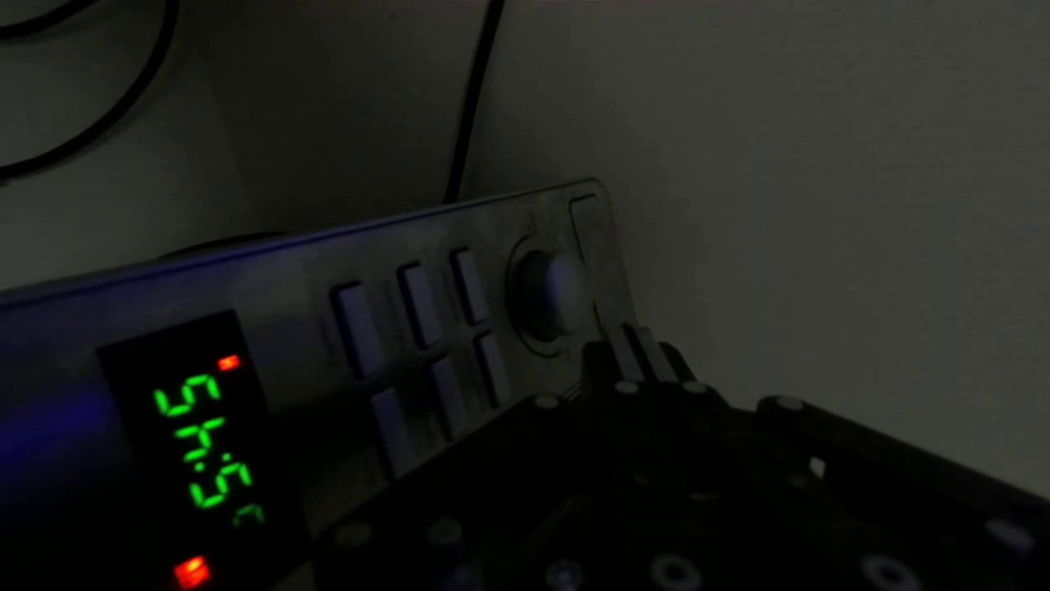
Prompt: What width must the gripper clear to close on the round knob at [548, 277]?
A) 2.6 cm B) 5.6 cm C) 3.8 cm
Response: A

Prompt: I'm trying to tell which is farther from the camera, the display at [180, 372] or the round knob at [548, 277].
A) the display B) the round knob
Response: B

